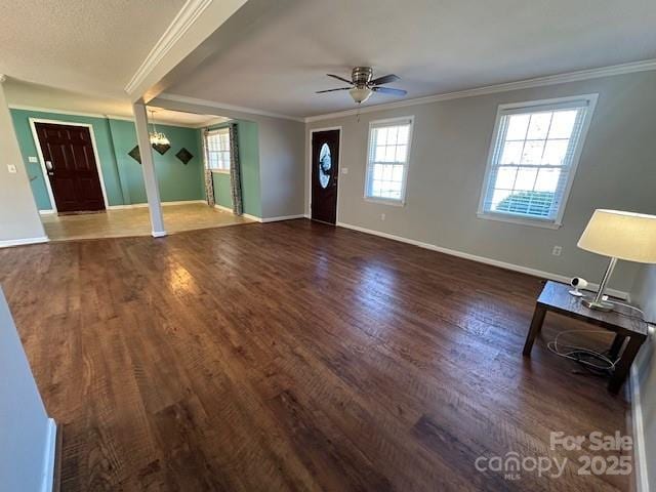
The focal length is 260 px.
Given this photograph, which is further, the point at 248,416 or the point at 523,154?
the point at 523,154

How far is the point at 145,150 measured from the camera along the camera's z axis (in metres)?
4.45

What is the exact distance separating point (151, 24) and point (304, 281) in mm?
2814

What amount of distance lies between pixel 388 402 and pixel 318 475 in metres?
0.58

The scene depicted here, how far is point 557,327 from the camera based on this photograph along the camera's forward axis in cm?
238

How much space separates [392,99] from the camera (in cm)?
445

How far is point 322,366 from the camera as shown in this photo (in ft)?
6.12

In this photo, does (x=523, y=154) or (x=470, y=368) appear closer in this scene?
(x=470, y=368)

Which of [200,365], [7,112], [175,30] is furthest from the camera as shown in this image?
[7,112]

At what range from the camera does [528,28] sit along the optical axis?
81.4 inches

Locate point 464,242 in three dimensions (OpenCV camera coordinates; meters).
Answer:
(2.19, -0.06, 4.18)

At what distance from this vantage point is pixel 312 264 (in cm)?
377

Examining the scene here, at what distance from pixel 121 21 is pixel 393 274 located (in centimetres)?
371

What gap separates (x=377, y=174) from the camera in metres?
5.28

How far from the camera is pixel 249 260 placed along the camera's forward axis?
3865mm

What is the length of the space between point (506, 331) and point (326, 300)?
66.1 inches

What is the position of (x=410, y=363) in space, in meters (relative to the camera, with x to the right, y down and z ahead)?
(0.61, 0.86, 1.92)

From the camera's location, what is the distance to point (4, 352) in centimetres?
94

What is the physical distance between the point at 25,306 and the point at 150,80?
279 centimetres

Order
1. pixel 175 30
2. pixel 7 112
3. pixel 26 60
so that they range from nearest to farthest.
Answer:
pixel 175 30, pixel 26 60, pixel 7 112

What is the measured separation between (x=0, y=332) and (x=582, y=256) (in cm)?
485

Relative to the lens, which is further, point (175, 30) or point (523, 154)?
point (523, 154)

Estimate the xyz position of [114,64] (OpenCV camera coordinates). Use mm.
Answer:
(-2573, -2190, 3143)
